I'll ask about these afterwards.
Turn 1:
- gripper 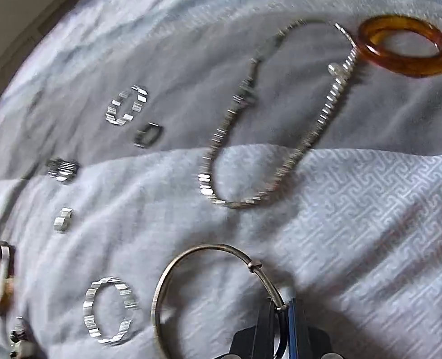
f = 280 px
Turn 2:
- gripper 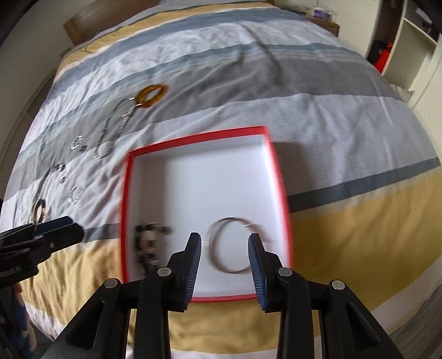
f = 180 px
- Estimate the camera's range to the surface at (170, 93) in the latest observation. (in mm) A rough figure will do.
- 347 mm
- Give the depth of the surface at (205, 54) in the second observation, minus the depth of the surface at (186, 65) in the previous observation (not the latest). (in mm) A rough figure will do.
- 182 mm
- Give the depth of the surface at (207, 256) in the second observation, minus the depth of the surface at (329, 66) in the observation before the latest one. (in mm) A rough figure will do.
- 43 mm
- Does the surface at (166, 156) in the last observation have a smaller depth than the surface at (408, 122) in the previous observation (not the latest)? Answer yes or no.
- no
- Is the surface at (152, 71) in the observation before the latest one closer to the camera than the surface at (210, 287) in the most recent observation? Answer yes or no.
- no
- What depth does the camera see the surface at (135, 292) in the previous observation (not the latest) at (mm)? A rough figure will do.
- 140 mm
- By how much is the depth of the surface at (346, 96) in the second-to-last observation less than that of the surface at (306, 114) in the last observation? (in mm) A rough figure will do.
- 117 mm
